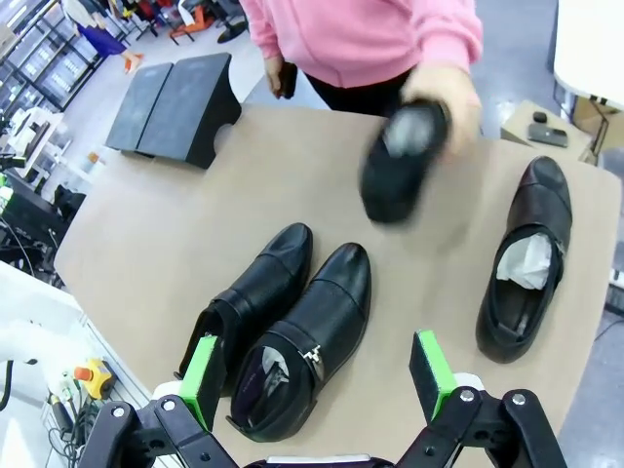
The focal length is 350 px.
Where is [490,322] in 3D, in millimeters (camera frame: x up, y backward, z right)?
(-75, -294, 167)

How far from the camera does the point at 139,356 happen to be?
567 millimetres

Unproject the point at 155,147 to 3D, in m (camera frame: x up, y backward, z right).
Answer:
(0.209, -0.716, -0.349)

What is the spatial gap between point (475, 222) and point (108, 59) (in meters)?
6.382

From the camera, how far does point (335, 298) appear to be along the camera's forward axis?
414mm

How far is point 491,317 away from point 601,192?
0.273m

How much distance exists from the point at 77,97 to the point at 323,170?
5.969 m

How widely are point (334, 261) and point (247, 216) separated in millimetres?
213

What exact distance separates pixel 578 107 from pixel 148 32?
5501 mm

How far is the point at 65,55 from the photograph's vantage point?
3.829m

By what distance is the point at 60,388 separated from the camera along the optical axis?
2.379 ft

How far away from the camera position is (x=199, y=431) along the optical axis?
7.9 cm

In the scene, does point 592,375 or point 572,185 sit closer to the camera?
point 572,185

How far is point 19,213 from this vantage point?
2115mm

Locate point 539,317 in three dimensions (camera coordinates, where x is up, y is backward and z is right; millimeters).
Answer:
(-73, -283, 218)

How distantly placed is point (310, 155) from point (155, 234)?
1.182ft

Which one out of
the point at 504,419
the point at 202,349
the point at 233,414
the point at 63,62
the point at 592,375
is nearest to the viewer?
the point at 504,419

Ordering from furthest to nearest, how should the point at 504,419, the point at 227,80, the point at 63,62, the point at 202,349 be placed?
the point at 63,62 → the point at 227,80 → the point at 202,349 → the point at 504,419

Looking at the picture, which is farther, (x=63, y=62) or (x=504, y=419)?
(x=63, y=62)

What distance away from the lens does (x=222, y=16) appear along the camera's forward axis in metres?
2.953

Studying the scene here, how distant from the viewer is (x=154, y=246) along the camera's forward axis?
0.671 m

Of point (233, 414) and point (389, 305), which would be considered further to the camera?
point (389, 305)

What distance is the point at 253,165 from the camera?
0.647 metres
